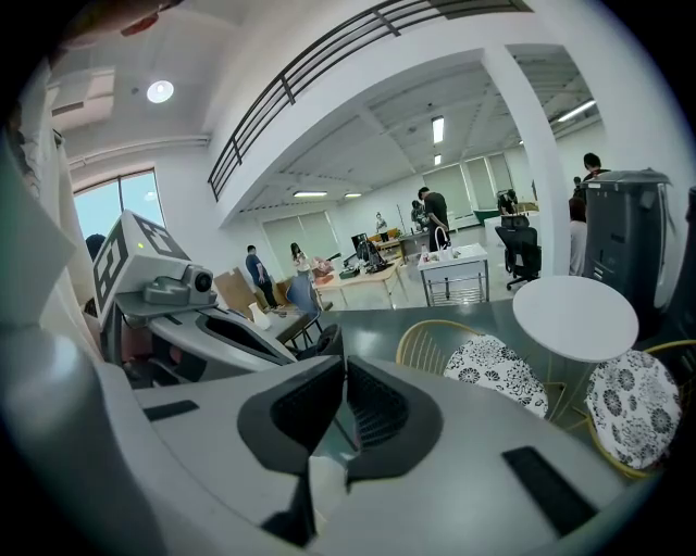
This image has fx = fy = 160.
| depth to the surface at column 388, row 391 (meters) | 0.066 |
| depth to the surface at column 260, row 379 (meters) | 0.066 |
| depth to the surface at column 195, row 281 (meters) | 0.119 |
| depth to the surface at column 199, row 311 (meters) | 0.120 |
